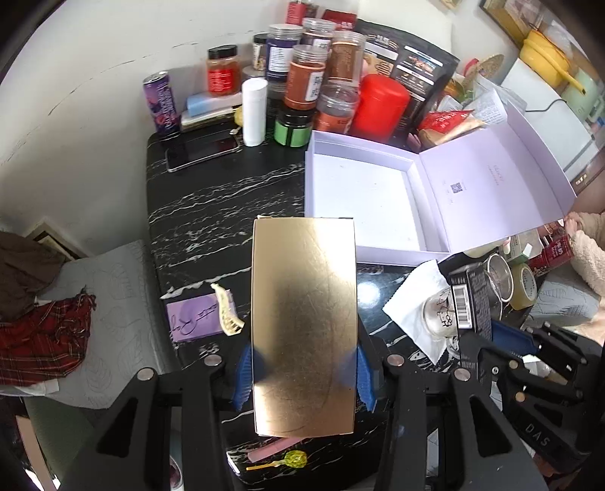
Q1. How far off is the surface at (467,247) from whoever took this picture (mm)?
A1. about 280 mm

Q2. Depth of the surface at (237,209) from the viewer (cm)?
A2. about 34.5 cm

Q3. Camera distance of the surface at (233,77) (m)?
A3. about 0.338 m

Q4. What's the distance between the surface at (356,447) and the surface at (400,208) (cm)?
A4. about 39.9 cm

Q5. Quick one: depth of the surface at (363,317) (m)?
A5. about 0.307 m

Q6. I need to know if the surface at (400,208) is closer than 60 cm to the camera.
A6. yes

